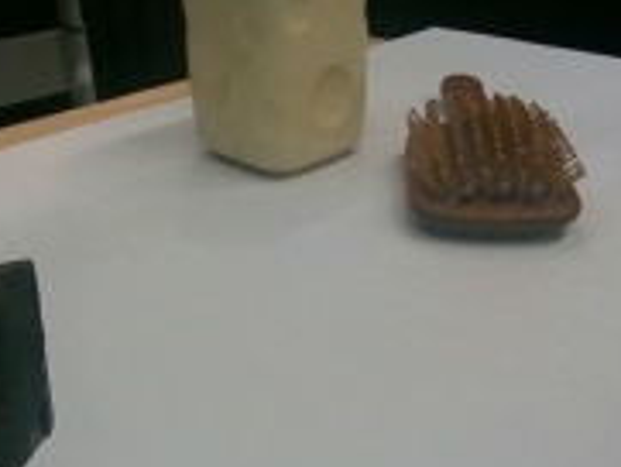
farther from camera: the spot at pixel (420, 90) or the spot at pixel (392, 317)? Reply in plain English.
=> Of the spot at pixel (420, 90) and the spot at pixel (392, 317), the one sitting further away is the spot at pixel (420, 90).
what depth is the spot at pixel (84, 345) at
(Unit: centimetres) Reply in plain English.
=> In this image, the depth of the spot at pixel (84, 345) is roughly 27.5 cm.
How far does the camera sit from the spot at pixel (578, 176)? (Unit: centimetres) Reply in plain English.
=> The distance from the camera to the spot at pixel (578, 176) is 38.0 cm.
In three-dimensional space, how far apart are the spot at pixel (420, 90) and the spot at pixel (176, 87)? (Unit: centimetres) Reply in plain English.
=> In the real scene, the spot at pixel (420, 90) and the spot at pixel (176, 87) are separated by 22.0 cm, point to point.
What is the Euclidean distance between the spot at pixel (84, 345) and the spot at pixel (392, 317)? (Unit: centimetres) Reply in plain English.
=> In the real scene, the spot at pixel (84, 345) and the spot at pixel (392, 317) are separated by 11.7 cm, point to point.
What's the range from the camera to the spot at pixel (176, 87)? (Unit: centimetres) Reply in plain English.
=> The estimated depth of the spot at pixel (176, 87) from the camera is 66.1 cm.
Is the spot at pixel (145, 413) at less than 15 cm from the camera?
=> no
Give the depth of the spot at pixel (255, 327) relative to the camera. (Unit: centimetres) Reply in plain English.
=> The spot at pixel (255, 327) appears at a camera distance of 28.5 cm.
